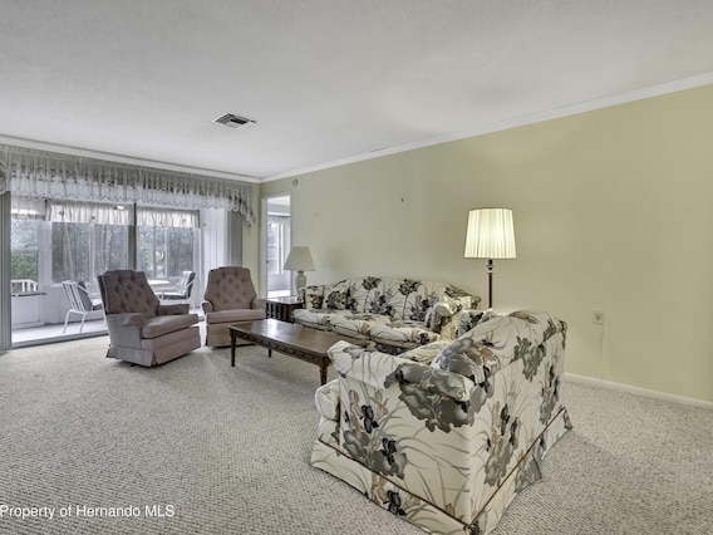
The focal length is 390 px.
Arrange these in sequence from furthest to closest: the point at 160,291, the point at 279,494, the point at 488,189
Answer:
1. the point at 160,291
2. the point at 488,189
3. the point at 279,494

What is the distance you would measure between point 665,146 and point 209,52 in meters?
3.38

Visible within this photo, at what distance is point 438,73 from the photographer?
2.83m

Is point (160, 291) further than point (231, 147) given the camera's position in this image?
Yes

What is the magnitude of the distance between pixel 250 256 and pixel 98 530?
518 cm

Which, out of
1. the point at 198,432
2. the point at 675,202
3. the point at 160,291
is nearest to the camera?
the point at 198,432

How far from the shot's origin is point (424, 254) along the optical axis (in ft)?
14.8

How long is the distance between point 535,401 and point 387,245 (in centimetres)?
303

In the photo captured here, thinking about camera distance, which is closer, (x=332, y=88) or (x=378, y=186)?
(x=332, y=88)

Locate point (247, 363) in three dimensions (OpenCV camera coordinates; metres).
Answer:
(-1.11, 0.98, 4.01)

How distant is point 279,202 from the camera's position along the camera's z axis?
804 cm

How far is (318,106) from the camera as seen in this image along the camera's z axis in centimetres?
342

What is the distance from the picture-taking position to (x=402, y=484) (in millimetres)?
1727

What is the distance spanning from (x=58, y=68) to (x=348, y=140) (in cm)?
265

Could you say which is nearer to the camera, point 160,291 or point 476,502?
point 476,502

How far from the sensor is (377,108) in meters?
3.50

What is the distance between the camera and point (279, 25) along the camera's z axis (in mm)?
2196

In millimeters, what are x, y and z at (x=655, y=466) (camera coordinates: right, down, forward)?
(1623, 1079, 2152)

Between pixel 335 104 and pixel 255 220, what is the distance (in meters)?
3.63

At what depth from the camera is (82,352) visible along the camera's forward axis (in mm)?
4421

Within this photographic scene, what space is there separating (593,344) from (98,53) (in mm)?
4286

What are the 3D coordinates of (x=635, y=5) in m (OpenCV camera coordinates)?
(1.45, -1.36, 2.06)

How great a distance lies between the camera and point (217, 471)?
6.74 feet
